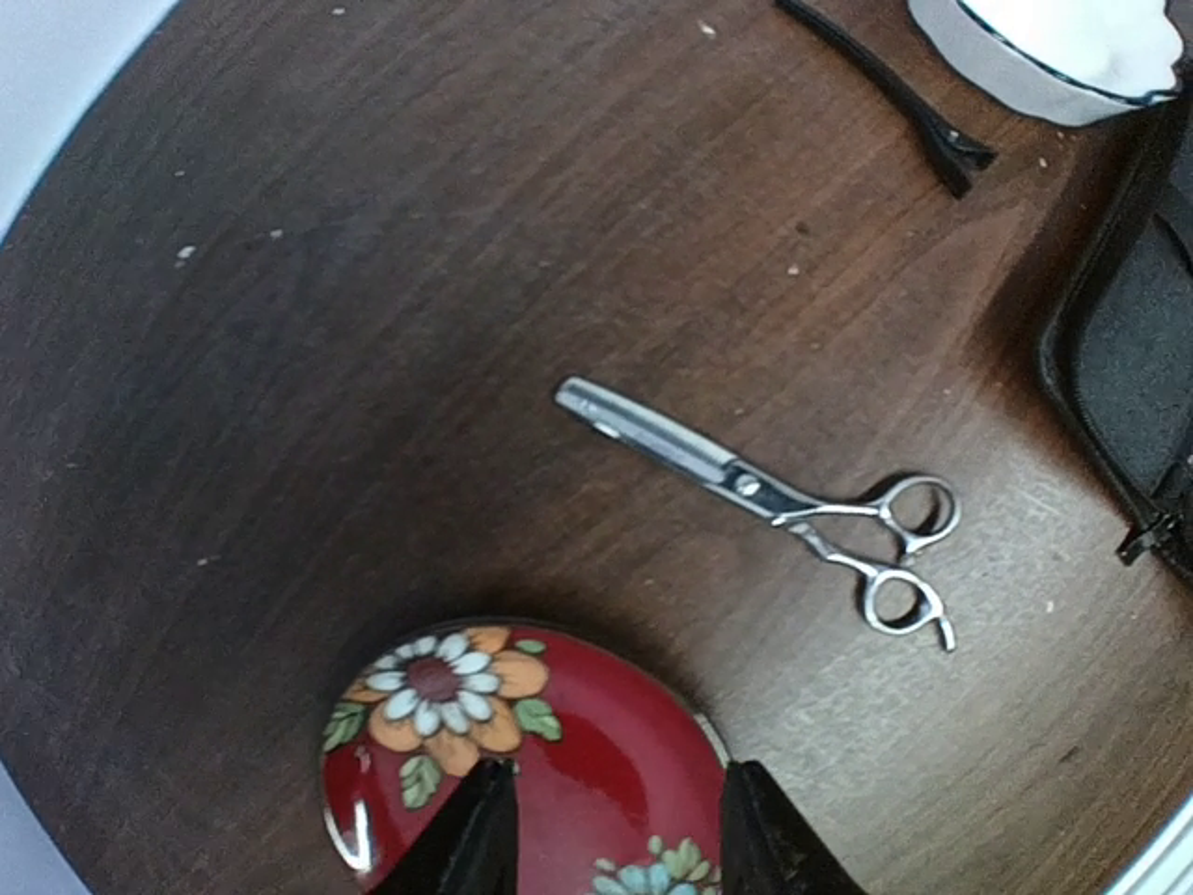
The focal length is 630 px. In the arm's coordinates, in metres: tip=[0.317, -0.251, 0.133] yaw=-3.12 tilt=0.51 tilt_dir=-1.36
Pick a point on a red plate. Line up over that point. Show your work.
Red plate: at (541, 765)
Spot straight below the gripper: (654, 644)
Offset right in the image ≈ -0.039 m
Offset up in the image ≈ -0.045 m
Image right, in the arm's axes = (cos(yaw), sin(yaw)) = (cos(-3.12), sin(-3.12)) = (-1.000, -0.022)
Image up, in the arm's axes = (-sin(yaw), cos(yaw)) = (0.022, -1.000)
Move = offset right * image right + offset up * image up = -0.039 * (-1.000, -0.022) + (-0.045) * (0.022, -1.000) = (0.038, 0.046) m
New position = tip + move = (0.317, -0.251) + (0.038, 0.046) = (0.355, -0.205) m
Distance to move = sqrt(0.038^2 + 0.046^2) = 0.060 m
Lined up to begin with (within 0.02 m)? 0.060 >= 0.02, so no
